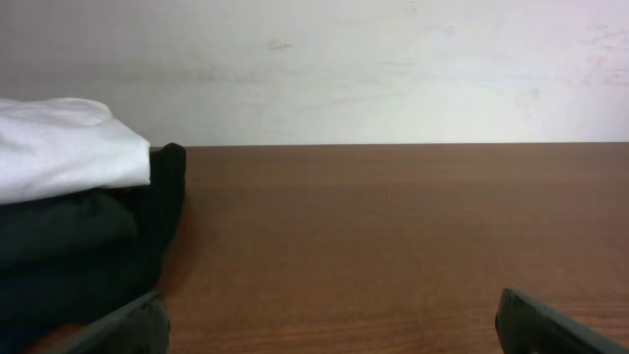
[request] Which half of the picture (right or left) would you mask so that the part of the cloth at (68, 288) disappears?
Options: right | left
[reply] left
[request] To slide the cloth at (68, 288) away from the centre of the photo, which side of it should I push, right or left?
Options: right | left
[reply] right
